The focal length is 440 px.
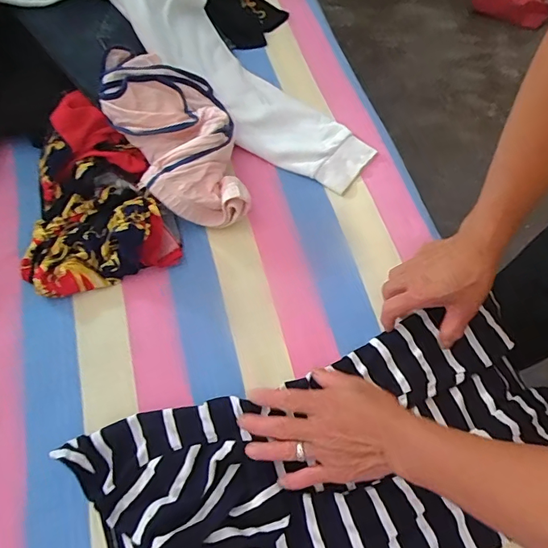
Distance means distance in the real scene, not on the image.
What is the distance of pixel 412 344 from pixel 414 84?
3.863 feet

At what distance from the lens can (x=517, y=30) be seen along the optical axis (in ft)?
4.82

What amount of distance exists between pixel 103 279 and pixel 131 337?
0.251ft

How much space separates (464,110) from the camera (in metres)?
1.38

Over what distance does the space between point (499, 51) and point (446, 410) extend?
1415 mm

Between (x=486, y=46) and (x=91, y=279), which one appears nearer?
(x=91, y=279)

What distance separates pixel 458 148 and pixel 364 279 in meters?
0.99

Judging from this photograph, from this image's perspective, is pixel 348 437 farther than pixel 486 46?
No

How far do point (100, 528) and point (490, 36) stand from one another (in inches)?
66.91

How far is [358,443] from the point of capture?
0.38 meters

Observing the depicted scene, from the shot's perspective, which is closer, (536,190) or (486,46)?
(536,190)

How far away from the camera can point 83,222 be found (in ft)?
1.67

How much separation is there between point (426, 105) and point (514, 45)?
0.38 metres

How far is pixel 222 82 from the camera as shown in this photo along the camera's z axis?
24.42 inches

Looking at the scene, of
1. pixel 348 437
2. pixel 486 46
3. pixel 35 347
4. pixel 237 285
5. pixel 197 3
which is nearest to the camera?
pixel 348 437

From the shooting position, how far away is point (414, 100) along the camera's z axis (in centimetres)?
139.0

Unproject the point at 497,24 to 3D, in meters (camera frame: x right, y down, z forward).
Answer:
(0.750, -0.837, 1.480)

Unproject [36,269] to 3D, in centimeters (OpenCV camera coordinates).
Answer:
(-26.3, -0.5, 48.8)

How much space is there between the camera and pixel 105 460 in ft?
1.39

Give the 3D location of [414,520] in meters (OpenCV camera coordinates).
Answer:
(0.128, 0.226, 0.405)

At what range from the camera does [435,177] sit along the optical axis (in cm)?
130.5

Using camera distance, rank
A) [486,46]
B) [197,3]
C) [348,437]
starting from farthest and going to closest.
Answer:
[486,46] → [197,3] → [348,437]

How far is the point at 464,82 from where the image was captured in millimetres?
1416
